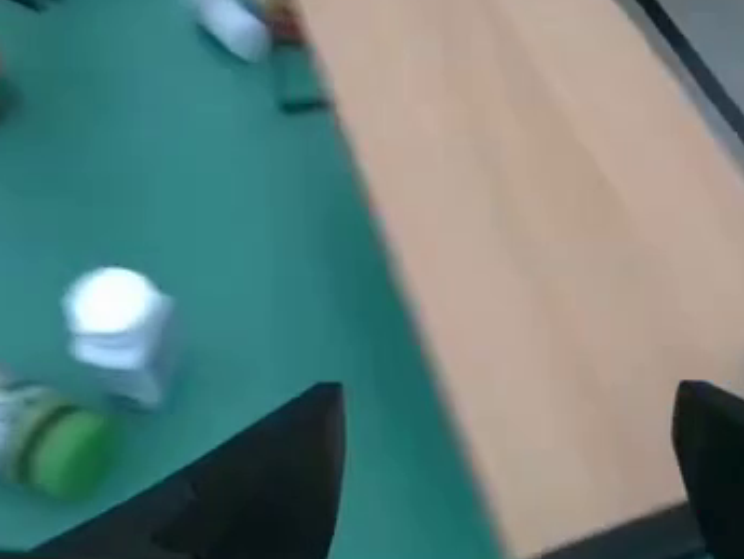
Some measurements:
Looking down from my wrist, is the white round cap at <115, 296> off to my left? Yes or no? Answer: Yes
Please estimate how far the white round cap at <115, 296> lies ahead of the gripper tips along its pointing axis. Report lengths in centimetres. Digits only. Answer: 22.8
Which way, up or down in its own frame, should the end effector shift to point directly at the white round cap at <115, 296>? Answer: down
